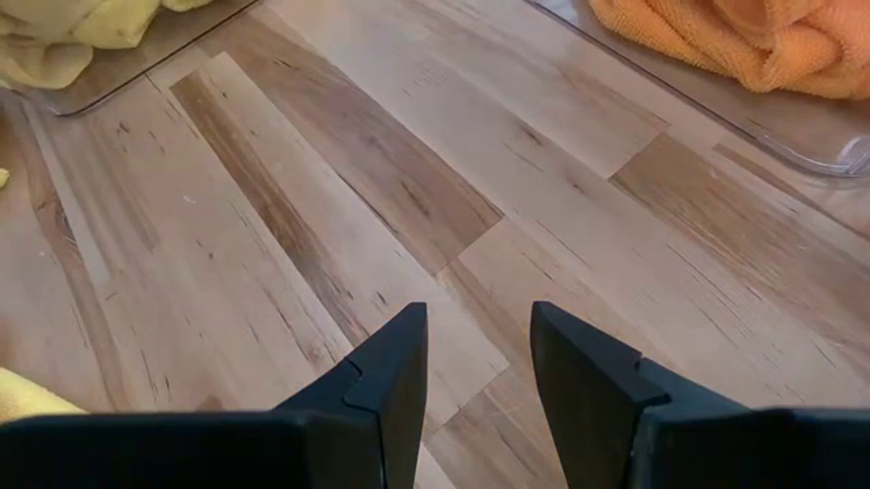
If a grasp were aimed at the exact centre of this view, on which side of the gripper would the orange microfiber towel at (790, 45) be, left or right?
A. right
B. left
A. right
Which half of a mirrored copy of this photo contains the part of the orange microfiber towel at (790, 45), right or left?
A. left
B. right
A. left
